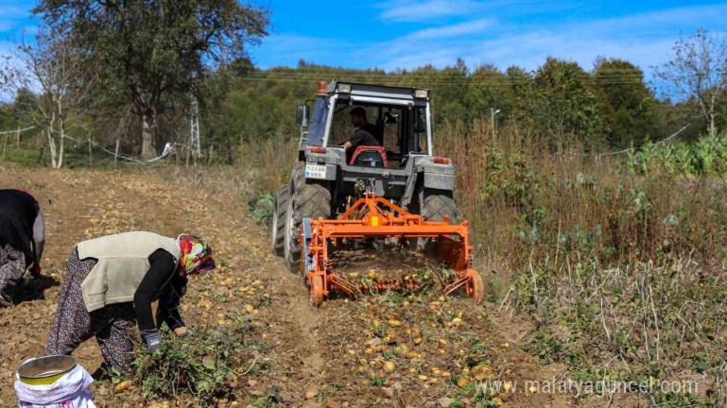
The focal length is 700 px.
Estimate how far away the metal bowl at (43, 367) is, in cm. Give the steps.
Edges: (17, 370), (76, 361)
Actual size ≈ 32.9 cm
Size in pixels = sqrt((76 - 17)^2 + (370 - 361)^2) = 60 px
Depth = focal length * actual size / size in pixels = 700 * 32.9 / 60 = 383.8 cm
